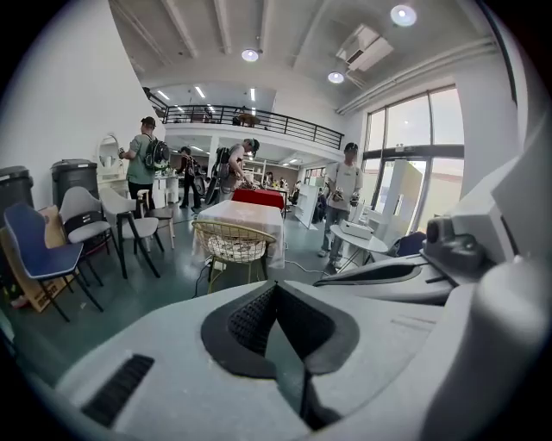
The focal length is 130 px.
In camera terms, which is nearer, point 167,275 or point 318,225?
point 167,275

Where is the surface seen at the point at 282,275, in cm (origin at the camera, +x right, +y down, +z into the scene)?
(7.0, 62.6, 135.2)

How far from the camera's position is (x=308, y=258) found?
1.778m

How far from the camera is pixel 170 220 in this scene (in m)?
1.275

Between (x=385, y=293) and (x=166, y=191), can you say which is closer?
(x=385, y=293)

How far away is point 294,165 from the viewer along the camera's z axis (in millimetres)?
5873

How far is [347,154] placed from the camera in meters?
1.508

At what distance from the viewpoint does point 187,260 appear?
4.114ft

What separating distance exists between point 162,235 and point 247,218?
5.275 ft

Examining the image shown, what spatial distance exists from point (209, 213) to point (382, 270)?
39.52 inches

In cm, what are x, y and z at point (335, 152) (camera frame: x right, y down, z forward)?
(238.9, -264.8, 469.6)

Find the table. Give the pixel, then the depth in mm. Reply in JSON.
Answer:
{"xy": [256, 215], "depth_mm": 1053}

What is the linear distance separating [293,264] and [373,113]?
588.9cm

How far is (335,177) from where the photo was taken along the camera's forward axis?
1639 mm

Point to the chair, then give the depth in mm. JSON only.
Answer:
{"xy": [233, 243], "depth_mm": 938}

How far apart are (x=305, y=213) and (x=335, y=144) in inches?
151.10

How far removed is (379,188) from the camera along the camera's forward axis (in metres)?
3.456

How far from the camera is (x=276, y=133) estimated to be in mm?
4187

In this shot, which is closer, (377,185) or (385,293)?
(385,293)
